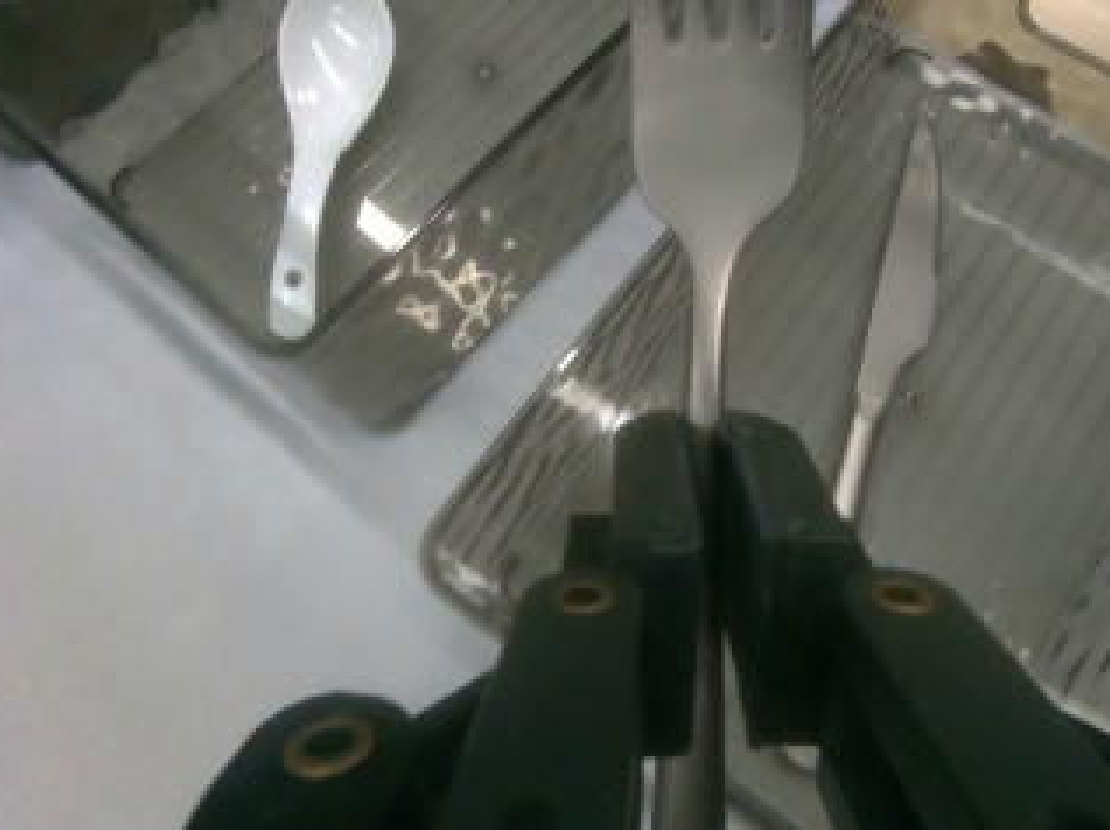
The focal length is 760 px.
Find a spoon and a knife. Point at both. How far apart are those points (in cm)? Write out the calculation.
Spoon: pixel (348, 85), depth ≈ 27.2 cm
Knife: pixel (905, 306), depth ≈ 26.2 cm
Offset across the image ≈ 21.2 cm
Depth offset = 27.2 − 26.2 = 1.0 cm
Distance = √(offset across the image² + depth offset²) = √(21.2² + 1.0²) = 21.2 cm
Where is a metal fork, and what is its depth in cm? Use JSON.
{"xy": [719, 78], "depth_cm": 8.9}
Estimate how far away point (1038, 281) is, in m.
0.268
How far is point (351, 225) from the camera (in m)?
0.272
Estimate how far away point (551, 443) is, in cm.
18.2
